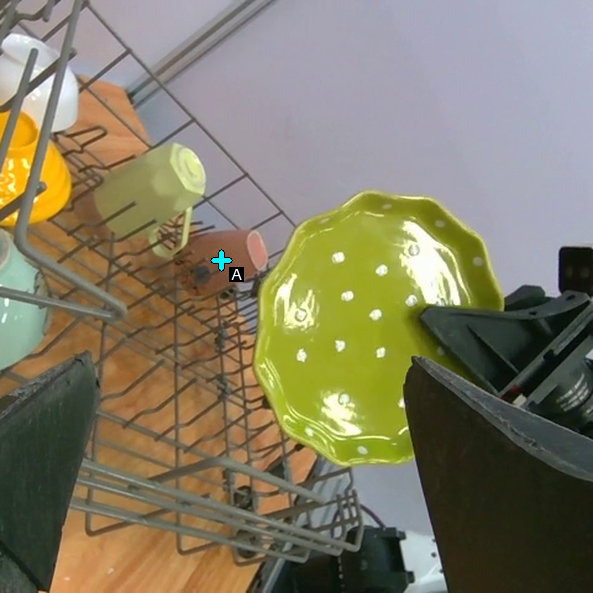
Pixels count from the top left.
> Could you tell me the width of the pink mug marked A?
Approximately 2.9 in
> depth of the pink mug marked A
Approximately 26.2 in
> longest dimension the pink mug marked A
Approximately 4.4 in
